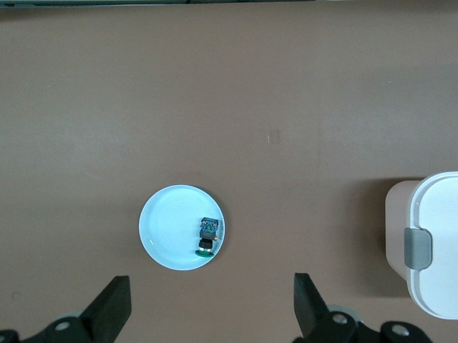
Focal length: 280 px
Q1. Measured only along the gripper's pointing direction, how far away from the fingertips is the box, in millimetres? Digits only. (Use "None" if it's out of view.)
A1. 256

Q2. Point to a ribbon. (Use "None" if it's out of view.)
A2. None

